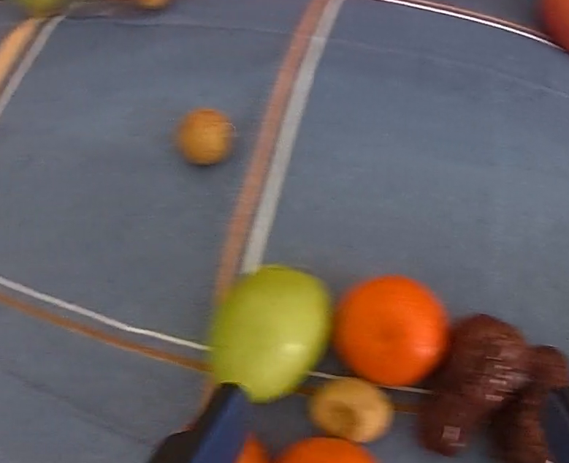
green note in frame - No.
the green fruit @ x=272, y=332 depth from viewpoint - 14.4 centimeters.
lone brown nut (x, y) - x=204, y=134
small brown fruit in frame - Yes.
